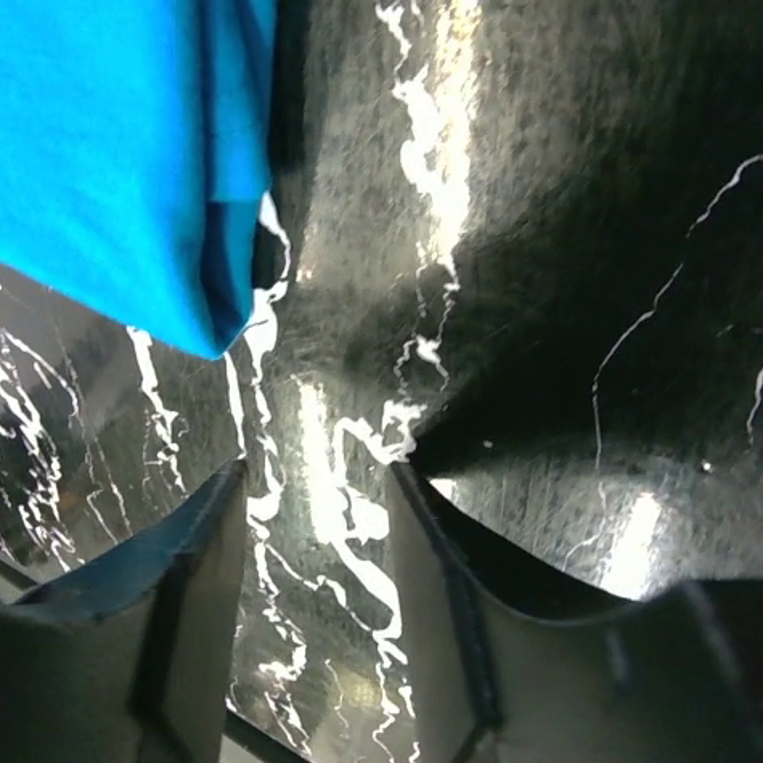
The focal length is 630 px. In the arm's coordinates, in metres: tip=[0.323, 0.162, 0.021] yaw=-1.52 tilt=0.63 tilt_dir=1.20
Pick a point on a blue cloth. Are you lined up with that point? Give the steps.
Blue cloth: at (71, 140)
Where the gripper would land if lowered straight down: (345, 443)
Error right in the picture ≈ -0.047 m
Error up in the picture ≈ 0.072 m
Picture right, in the arm's axes = (cos(yaw), sin(yaw)) = (cos(-1.52), sin(-1.52)) = (0.051, -0.999)
Picture up, in the arm's axes = (-sin(yaw), cos(yaw)) = (0.999, 0.051)
Move = error right × picture right + error up × picture up = -0.047 × (0.051, -0.999) + 0.072 × (0.999, 0.051) = (0.070, 0.051) m
Goal = tip + move = (0.323, 0.162) + (0.070, 0.051) = (0.393, 0.213) m
Distance to move = √(0.070² + 0.051²) = 0.087 m
Lined up (within 0.02 m)? 0.087 ≥ 0.02, so no
